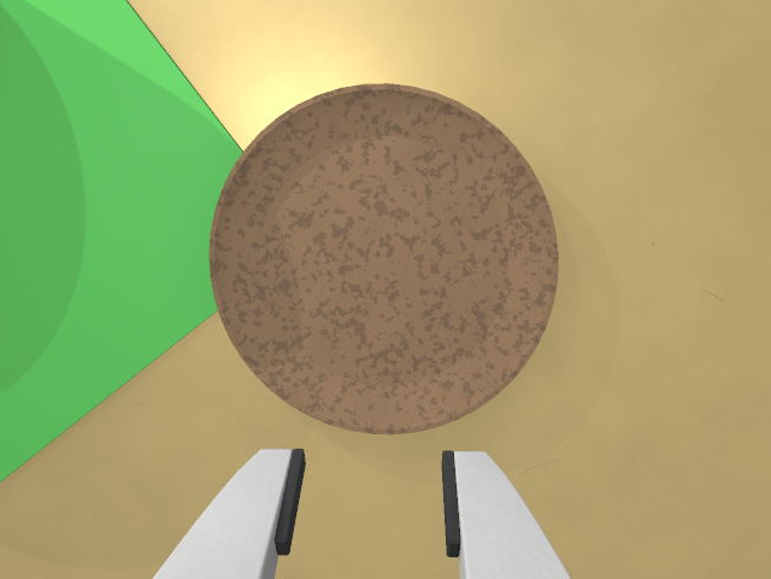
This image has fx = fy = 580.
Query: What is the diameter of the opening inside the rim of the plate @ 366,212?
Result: 141 mm
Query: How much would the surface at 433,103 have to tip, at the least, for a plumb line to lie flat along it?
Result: 55 degrees
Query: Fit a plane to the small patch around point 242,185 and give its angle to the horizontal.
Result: 29 degrees
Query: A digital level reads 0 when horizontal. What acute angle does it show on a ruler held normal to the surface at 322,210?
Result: 90 degrees
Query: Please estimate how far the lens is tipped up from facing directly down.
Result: 12 degrees
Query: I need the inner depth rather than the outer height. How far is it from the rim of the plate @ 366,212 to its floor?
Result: 8 mm
